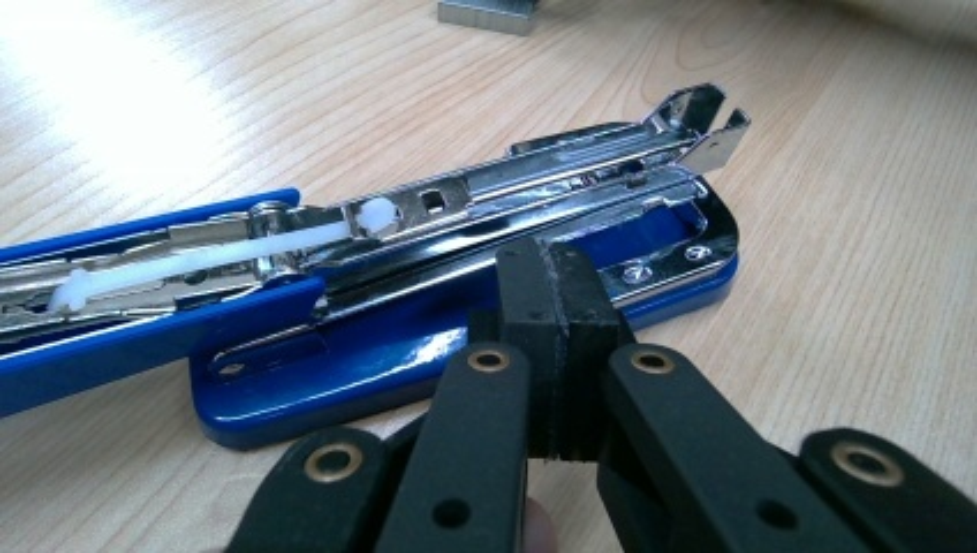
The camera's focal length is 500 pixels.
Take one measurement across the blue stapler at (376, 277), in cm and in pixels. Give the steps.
True size: about 4.4 cm
Opposite edges: (358, 199), (406, 403)
Size in pixels = sqrt((406 - 358)^2 + (403 - 199)^2) = 210 px
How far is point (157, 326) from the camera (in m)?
0.082
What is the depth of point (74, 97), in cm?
15.9
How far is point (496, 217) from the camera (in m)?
0.106
